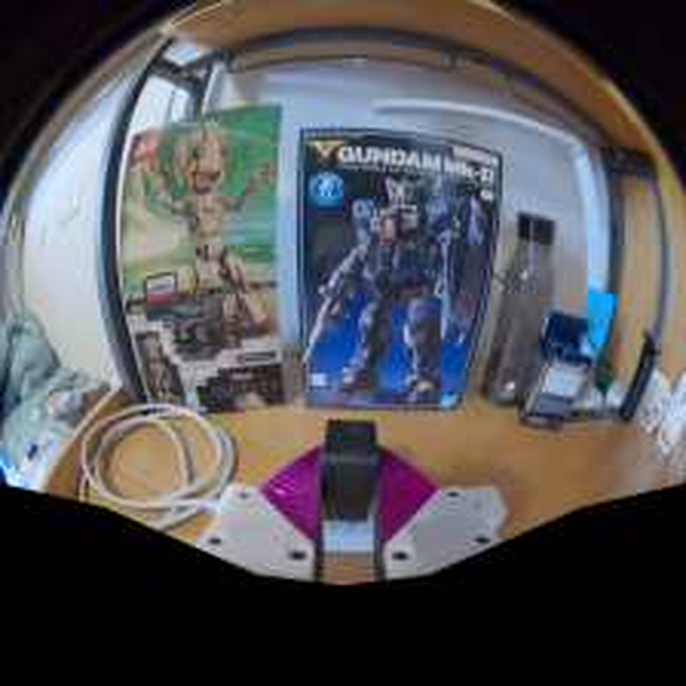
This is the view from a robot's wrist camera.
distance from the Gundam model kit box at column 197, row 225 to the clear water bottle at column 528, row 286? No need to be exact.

approx. 37 cm

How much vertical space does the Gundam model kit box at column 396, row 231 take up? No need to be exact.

approx. 29 cm

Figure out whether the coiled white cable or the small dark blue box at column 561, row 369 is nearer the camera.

the coiled white cable

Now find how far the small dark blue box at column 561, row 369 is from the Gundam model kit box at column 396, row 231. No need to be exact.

approx. 24 cm

